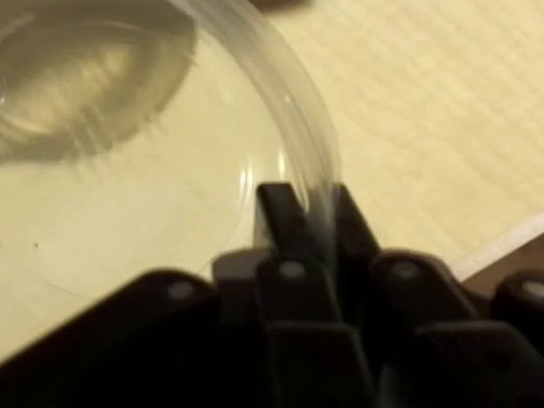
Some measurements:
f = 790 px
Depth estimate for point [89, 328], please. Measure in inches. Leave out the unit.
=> 4.3
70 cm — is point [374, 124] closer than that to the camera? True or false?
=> True.
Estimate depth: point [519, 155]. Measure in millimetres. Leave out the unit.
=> 371
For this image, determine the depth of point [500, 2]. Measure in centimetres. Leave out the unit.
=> 31.9
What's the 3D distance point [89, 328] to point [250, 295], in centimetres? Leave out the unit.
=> 3.1
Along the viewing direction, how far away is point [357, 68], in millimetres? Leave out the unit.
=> 330
